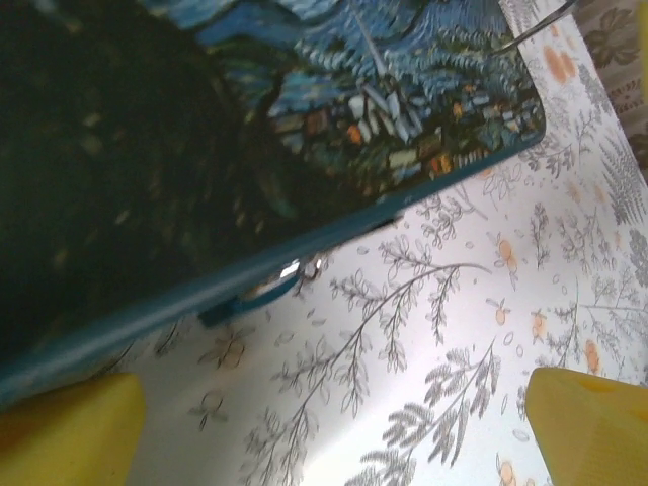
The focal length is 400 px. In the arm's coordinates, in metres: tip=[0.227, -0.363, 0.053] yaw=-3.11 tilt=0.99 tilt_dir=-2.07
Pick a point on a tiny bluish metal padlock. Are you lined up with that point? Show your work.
Tiny bluish metal padlock: at (275, 287)
Where the gripper would land, going straight down: (261, 389)
Error right in the image ≈ -0.011 m (as if seen from straight overhead; perspective puts the point's pixel right of the landing spot)
Error up in the image ≈ 0.025 m
Image right, in the arm's axes = (cos(yaw), sin(yaw)) = (cos(-3.11), sin(-3.11)) = (-1.000, -0.032)
Image up, in the arm's axes = (-sin(yaw), cos(yaw)) = (0.032, -1.000)
Move = error right × image right + error up × image up = -0.011 × (-1.000, -0.032) + 0.025 × (0.032, -1.000) = (0.012, -0.025) m
Target = tip + move = (0.227, -0.363) + (0.012, -0.025) = (0.239, -0.388) m
Distance to move = √(0.012² + (-0.025)²) = 0.028 m
Lined up (within 0.02 m)? 0.028 ≥ 0.02, so no
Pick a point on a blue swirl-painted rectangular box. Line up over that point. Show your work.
Blue swirl-painted rectangular box: at (405, 122)
Where the gripper would land, going straight down: (261, 389)
Error right in the image ≈ -0.011 m (as if seen from straight overhead; perspective puts the point's pixel right of the landing spot)
Error up in the image ≈ 0.047 m
Image right, in the arm's axes = (cos(yaw), sin(yaw)) = (cos(-3.11), sin(-3.11)) = (-1.000, -0.032)
Image up, in the arm's axes = (-sin(yaw), cos(yaw)) = (0.032, -1.000)
Move = error right × image right + error up × image up = -0.011 × (-1.000, -0.032) + 0.047 × (0.032, -1.000) = (0.013, -0.047) m
Target = tip + move = (0.227, -0.363) + (0.013, -0.047) = (0.240, -0.410) m
Distance to move = √(0.013² + (-0.047)²) = 0.049 m
Lined up before moving (within 0.02 m)? 0.049 ≥ 0.02, so no
